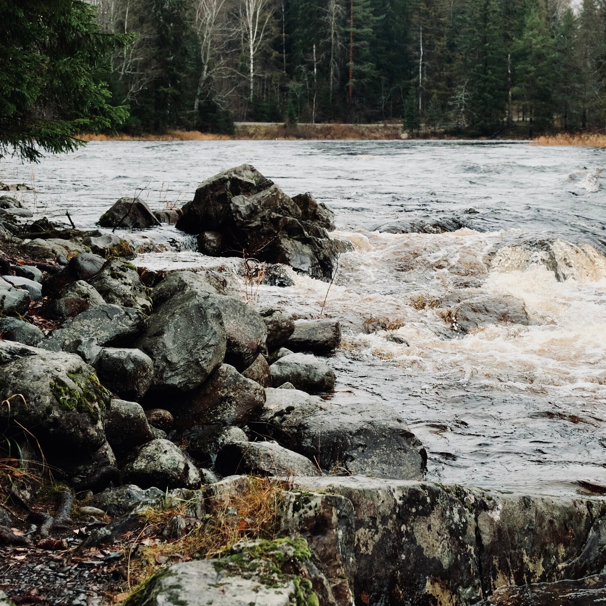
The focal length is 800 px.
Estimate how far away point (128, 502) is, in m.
3.734
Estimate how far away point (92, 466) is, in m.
3.939
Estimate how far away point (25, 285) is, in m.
6.410
